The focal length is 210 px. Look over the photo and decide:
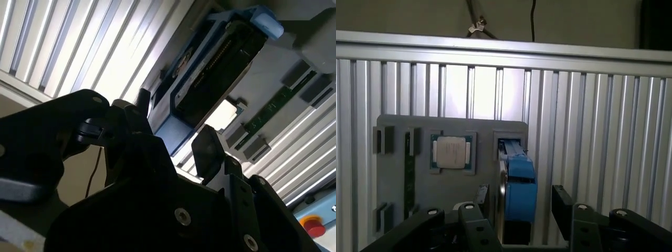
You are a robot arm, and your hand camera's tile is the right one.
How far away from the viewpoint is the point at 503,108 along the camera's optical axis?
0.288 m

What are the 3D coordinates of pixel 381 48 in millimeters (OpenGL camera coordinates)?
(-163, 108, -274)

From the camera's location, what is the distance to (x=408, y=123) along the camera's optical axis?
0.897 ft

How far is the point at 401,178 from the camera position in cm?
28.1

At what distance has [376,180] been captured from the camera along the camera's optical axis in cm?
28.7

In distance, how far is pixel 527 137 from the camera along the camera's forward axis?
28.6cm

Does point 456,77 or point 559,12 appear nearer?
point 456,77

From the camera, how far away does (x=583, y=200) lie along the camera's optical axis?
0.998 ft

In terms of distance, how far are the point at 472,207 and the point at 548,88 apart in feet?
0.730

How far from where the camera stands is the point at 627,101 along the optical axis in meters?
0.296

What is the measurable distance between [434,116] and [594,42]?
1.010 meters

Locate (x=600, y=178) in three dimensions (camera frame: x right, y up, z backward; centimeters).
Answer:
(14.2, -7.3, -30.4)

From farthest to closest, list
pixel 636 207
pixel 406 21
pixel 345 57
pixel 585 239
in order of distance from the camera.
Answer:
pixel 406 21
pixel 636 207
pixel 345 57
pixel 585 239

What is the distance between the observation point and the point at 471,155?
27.2 centimetres

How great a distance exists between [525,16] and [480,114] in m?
0.882

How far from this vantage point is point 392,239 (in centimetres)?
7.9

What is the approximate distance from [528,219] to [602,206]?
0.731 ft

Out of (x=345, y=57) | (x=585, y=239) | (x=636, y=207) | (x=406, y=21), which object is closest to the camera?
(x=585, y=239)

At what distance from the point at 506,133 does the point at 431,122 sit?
0.100 metres

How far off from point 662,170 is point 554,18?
92.2cm

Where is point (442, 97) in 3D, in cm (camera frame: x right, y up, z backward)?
(-8.5, 4.3, -28.5)

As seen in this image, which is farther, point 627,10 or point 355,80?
point 627,10

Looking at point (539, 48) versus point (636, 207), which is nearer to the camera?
point (539, 48)
